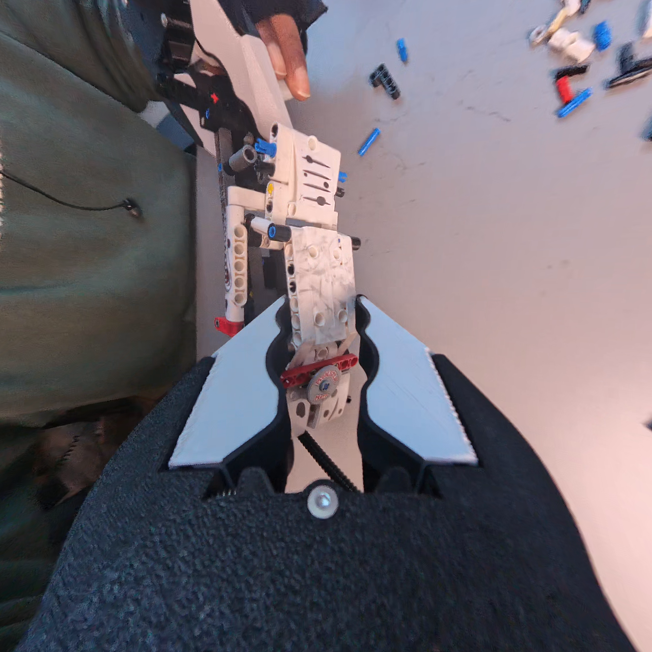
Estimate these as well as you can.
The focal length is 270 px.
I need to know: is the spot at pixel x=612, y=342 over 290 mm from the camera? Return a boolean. false
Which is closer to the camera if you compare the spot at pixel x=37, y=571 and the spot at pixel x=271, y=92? spot at pixel x=271, y=92
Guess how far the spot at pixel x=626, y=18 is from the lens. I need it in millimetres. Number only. 158
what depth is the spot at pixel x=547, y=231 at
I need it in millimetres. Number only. 176
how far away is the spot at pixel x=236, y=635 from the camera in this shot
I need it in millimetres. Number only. 38
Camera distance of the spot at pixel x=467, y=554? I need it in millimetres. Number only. 45
